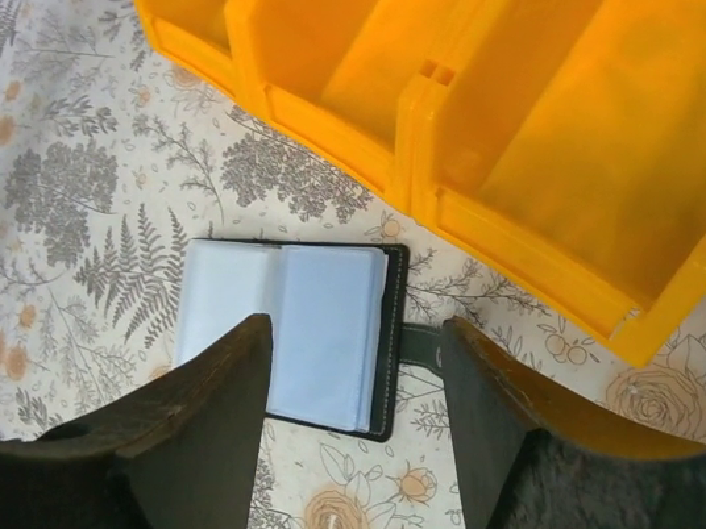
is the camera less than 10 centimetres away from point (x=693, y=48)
No

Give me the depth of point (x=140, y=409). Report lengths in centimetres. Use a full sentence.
Point (x=140, y=409) sits 8.5 centimetres from the camera.

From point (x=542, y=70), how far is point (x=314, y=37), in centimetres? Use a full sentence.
The distance from point (x=542, y=70) to point (x=314, y=37) is 12.8 centimetres.

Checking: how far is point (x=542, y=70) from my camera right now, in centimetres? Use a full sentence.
Relative to the camera, point (x=542, y=70) sits at a depth of 26.6 centimetres.

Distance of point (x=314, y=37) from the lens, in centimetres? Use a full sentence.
The camera is separated from point (x=314, y=37) by 31.8 centimetres.

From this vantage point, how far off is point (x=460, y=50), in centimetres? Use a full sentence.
In camera coordinates, point (x=460, y=50) has a depth of 22.1 centimetres.

